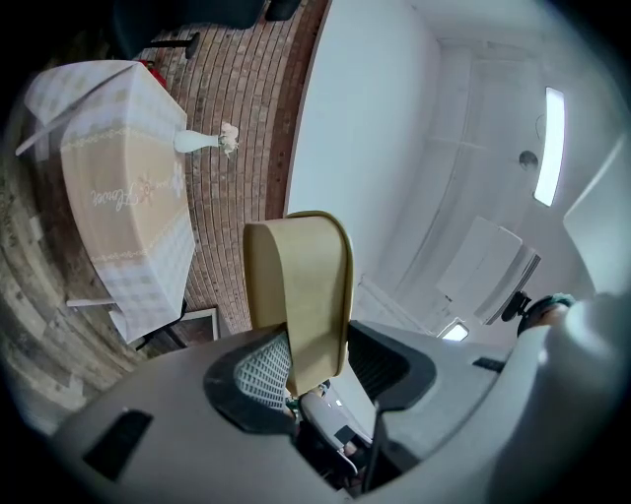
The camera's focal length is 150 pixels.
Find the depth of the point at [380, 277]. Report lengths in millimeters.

2406 mm

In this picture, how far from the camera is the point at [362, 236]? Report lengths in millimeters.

1779 mm

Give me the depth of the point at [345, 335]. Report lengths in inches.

3.7 in

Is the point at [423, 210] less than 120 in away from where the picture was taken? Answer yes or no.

yes

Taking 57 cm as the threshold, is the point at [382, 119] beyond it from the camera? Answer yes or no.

yes

